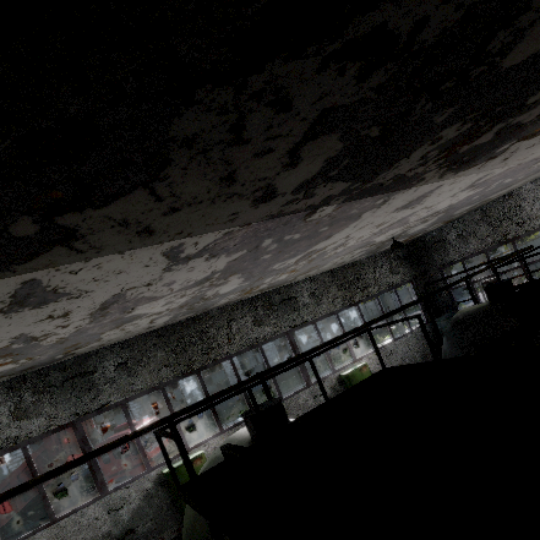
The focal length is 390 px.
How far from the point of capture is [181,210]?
453 centimetres

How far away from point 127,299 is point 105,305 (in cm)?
40

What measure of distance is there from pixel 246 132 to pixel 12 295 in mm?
3682

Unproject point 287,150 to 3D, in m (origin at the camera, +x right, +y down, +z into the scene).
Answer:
(0.19, -1.17, 4.07)

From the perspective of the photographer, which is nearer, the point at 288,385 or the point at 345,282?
the point at 345,282

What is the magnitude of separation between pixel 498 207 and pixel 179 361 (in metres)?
14.4

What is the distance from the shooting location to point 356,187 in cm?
637

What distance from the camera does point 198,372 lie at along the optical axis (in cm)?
1394

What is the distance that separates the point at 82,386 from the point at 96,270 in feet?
28.2

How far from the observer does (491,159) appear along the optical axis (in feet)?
27.1

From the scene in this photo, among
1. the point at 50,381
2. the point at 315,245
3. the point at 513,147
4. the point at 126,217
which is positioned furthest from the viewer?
the point at 50,381

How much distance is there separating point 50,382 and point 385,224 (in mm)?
10914

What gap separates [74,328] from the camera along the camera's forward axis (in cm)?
843

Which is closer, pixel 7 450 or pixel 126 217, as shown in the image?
pixel 126 217

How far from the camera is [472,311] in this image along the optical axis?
1057 centimetres

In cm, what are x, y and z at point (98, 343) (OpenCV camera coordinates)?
(-496, 220, 1180)

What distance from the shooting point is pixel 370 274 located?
18.7 m

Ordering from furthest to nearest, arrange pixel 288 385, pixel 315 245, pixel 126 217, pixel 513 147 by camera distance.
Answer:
1. pixel 288 385
2. pixel 315 245
3. pixel 513 147
4. pixel 126 217

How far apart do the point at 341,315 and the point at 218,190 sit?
4331cm

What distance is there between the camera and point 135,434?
279 inches

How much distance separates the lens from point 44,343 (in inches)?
343

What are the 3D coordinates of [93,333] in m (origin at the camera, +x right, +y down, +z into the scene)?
(-4.26, 1.60, 9.89)
